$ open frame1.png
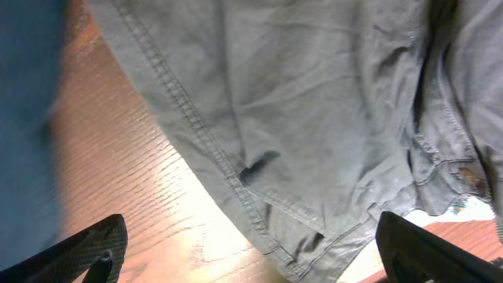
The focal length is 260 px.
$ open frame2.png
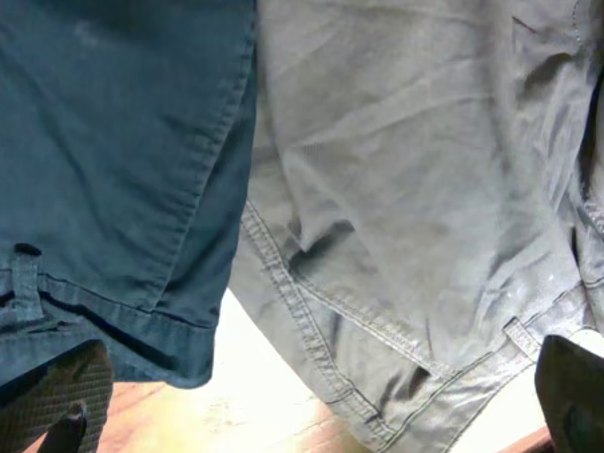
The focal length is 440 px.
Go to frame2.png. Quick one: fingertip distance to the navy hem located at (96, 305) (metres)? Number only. 0.157
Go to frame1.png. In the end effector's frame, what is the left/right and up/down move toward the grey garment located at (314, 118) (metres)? right 0.052, up 0.003
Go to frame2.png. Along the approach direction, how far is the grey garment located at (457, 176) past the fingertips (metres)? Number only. 0.129
